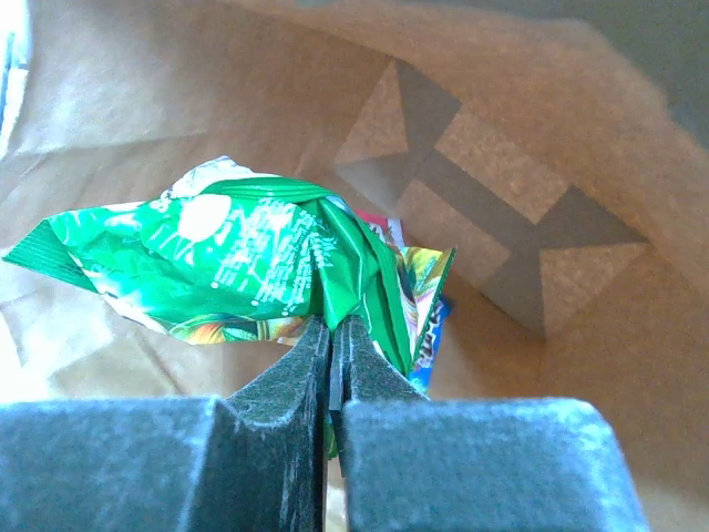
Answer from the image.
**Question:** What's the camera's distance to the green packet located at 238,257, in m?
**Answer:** 0.123 metres

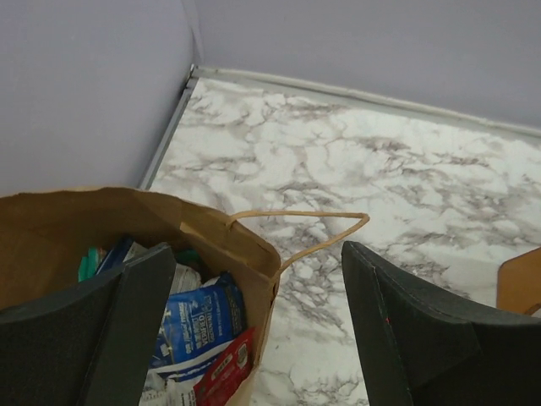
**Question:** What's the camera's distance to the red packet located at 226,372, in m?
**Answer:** 0.329 metres

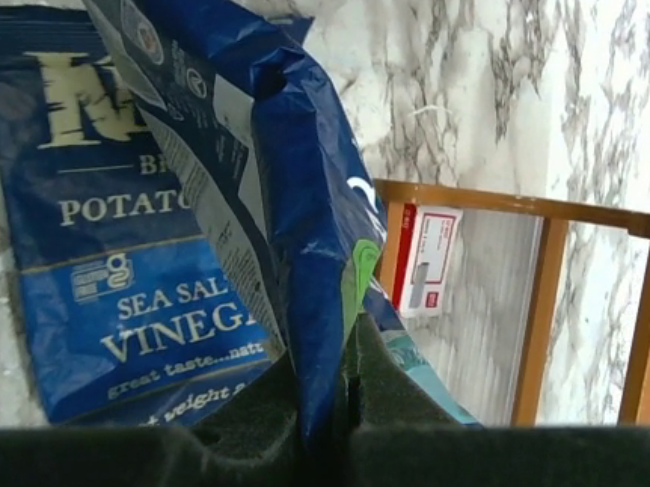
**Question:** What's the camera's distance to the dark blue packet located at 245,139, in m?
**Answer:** 0.133 metres

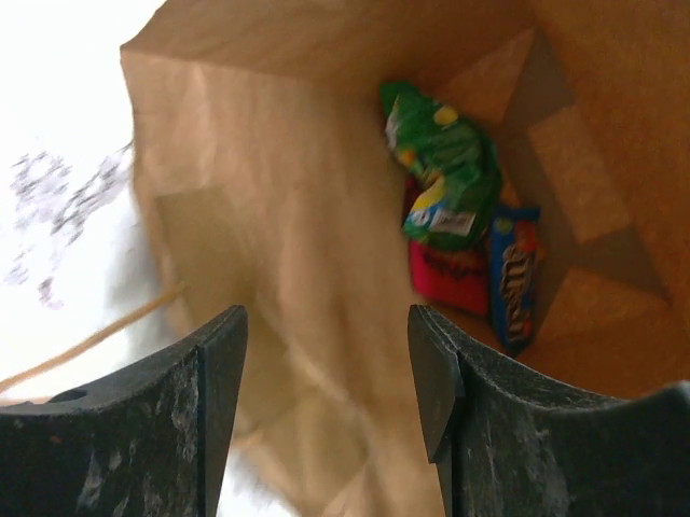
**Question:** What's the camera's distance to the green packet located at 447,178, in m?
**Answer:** 0.315 metres

